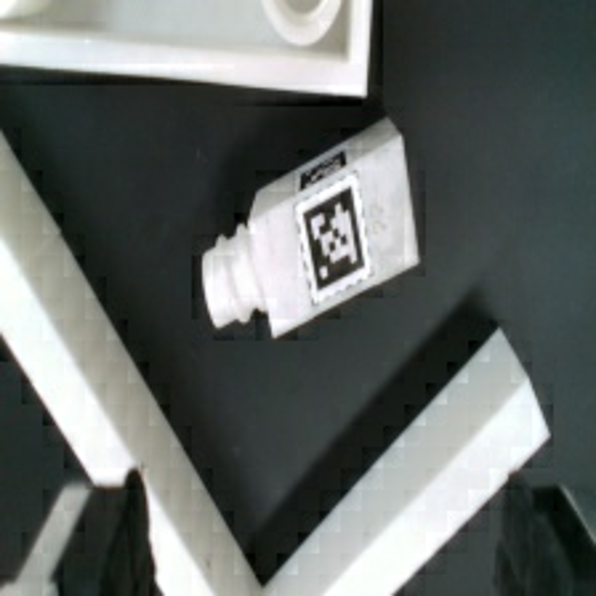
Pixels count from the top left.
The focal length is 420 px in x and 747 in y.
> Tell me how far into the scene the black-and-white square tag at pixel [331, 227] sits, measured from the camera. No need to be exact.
Looks like 17 cm.
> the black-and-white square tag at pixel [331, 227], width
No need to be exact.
I'd estimate 3 cm.
